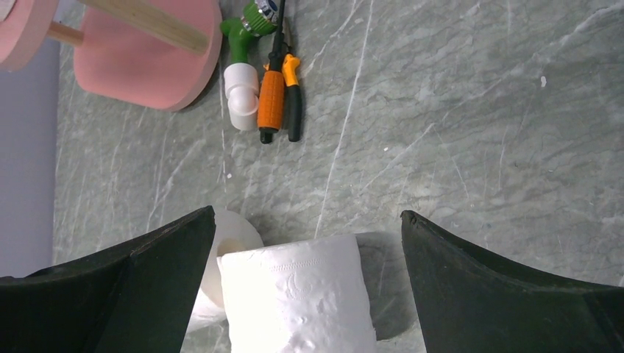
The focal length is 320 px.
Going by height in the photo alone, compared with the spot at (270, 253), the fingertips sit higher.
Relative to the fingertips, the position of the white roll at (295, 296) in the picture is lower.
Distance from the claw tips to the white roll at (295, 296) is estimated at 9.3 centimetres.
